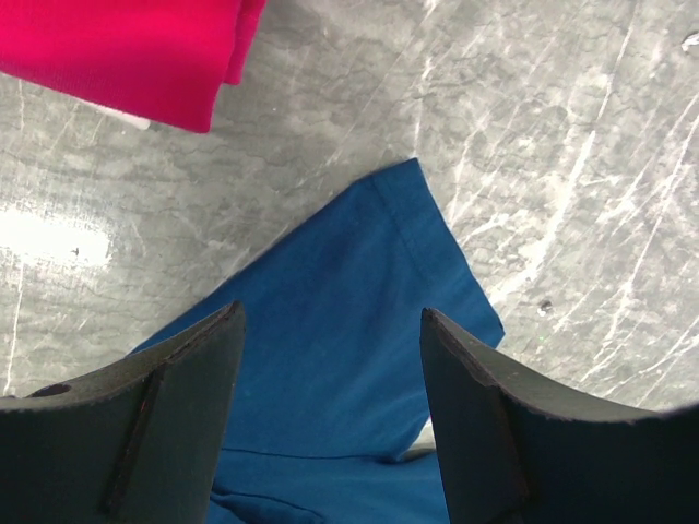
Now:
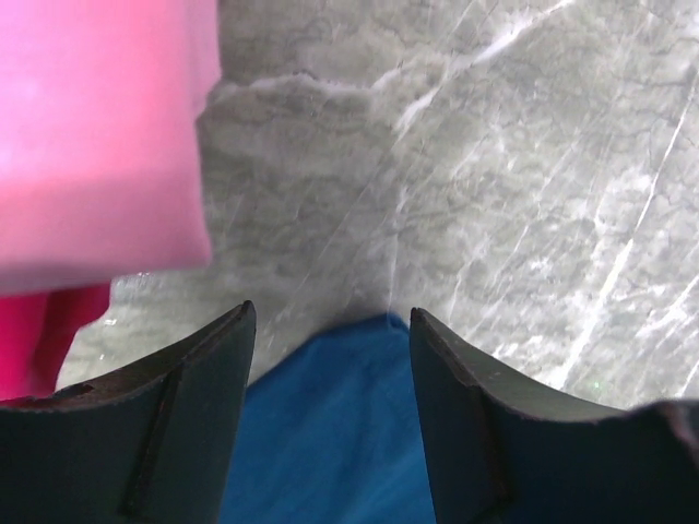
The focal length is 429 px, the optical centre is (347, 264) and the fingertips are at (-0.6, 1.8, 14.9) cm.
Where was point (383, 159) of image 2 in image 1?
[415, 31]
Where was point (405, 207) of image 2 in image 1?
[429, 76]
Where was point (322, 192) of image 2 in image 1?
[369, 53]
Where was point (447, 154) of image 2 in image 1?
[461, 33]
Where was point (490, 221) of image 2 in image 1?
[491, 97]
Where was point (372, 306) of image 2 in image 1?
[400, 160]
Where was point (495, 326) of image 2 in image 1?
[491, 195]
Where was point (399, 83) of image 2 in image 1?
out of view
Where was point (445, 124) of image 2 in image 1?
[461, 7]
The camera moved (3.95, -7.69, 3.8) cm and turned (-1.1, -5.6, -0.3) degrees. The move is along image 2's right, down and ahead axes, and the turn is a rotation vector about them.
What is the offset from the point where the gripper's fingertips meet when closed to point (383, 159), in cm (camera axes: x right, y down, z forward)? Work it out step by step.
Match in image 1: (415, 31)
Lens distortion: small
Without the rotation = (415, 31) rotated by (1.1, 5.6, 0.3) degrees = (461, 16)
Shift in y = 16 - 159 = -143 px
Pixels from centre = 16 - 264 = -248 px
Depth = (focal length · move down - pixels from centre · move ahead) / shift = (429 · (-7.69) - (-248) · 3.8) / (-143) = (-3299.01 - (-942.4)) / (-143) = -2356.61 / (-143) = 16.5 cm
Right of the camera = (x - centre x) · depth / focal length = (383 - 347) · 16.5 / 429 = 1.4 cm
Down from the camera = (y - centre y) · depth / focal length = (159 - 264) · 16.5 / 429 = -4.0 cm
Offset = (right, down, depth) - fingertips = (1.4, -4.0, 16.5) - (-0.6, 1.8, 14.9) = (2.0, -5.8, 1.6) cm
Between the fingers? no
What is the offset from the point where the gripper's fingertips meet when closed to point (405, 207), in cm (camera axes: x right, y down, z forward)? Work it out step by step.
Match in image 1: (429, 76)
Lens distortion: small
Without the rotation = (429, 76) rotated by (1.1, 5.6, 0.3) degrees = (475, 62)
Shift in y = 62 - 207 = -145 px
Pixels from centre = 62 - 264 = -202 px
Depth = (focal length · move down - pixels from centre · move ahead) / shift = (429 · (-7.69) - (-202) · 3.8) / (-145) = (-3299.01 - (-767.6)) / (-145) = -2531.41 / (-145) = 17.5 cm
Right of the camera = (x - centre x) · depth / focal length = (405 - 347) · 17.5 / 429 = 2.4 cm
Down from the camera = (y - centre y) · depth / focal length = (207 - 264) · 17.5 / 429 = -2.3 cm
Offset = (right, down, depth) - fingertips = (2.4, -2.3, 17.5) - (-0.6, 1.8, 14.9) = (3.0, -4.1, 2.6) cm
Between the fingers? no
